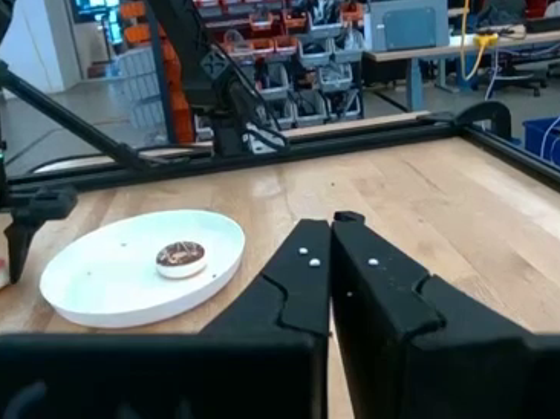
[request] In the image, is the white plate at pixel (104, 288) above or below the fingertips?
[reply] below
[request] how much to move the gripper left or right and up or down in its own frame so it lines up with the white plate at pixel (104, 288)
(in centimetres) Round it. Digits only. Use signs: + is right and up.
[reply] [-17, -23]
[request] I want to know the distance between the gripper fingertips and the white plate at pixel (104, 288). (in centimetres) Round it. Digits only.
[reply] 41
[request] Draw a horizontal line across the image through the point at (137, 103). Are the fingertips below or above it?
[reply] below
